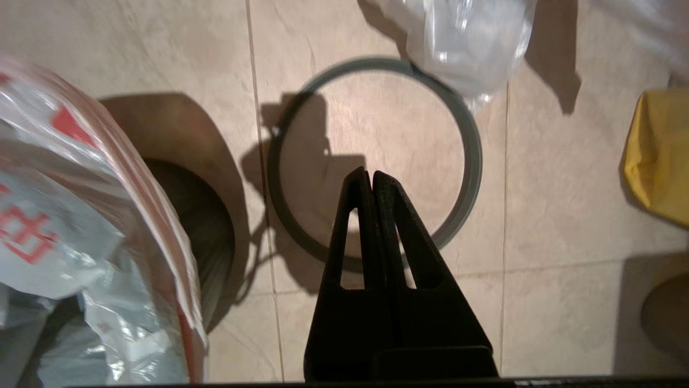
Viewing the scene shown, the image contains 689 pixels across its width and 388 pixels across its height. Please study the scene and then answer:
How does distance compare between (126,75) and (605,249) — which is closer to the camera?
(126,75)

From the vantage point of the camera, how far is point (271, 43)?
0.384 metres

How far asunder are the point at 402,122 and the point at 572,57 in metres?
0.223

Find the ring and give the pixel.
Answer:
(469, 161)

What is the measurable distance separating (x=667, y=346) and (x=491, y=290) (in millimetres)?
257

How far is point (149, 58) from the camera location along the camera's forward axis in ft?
1.226

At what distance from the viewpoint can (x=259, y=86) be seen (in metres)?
0.389

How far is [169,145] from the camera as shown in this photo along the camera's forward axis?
1.279 feet

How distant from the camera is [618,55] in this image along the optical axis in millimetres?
423

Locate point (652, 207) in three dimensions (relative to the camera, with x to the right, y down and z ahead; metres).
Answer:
(0.377, 0.014, 0.424)

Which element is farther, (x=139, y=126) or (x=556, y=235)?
(x=556, y=235)

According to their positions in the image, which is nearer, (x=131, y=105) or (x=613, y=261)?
(x=131, y=105)

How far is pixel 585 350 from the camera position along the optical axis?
1.609ft

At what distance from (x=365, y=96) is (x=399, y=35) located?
7.9cm

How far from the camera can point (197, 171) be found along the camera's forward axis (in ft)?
1.306

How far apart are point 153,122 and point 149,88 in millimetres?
37

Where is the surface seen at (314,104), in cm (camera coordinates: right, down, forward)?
(-3.7, -10.5, 39.8)

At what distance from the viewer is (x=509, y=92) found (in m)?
0.418
